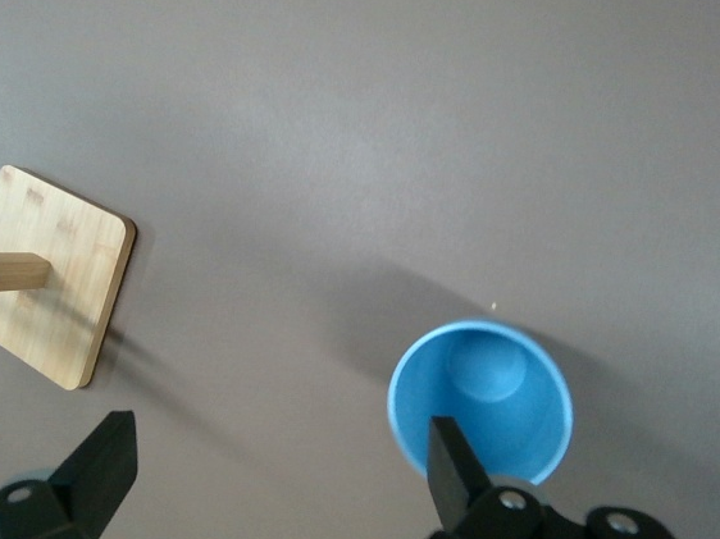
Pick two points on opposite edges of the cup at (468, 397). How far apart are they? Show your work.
Real span ≈ 7.9 cm
Edges: (388, 392), (572, 405)
Span in pixels = √((572 - 388)² + (405 - 392)²) = 184 px
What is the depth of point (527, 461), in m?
0.234
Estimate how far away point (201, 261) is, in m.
0.392
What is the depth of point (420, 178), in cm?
33.1
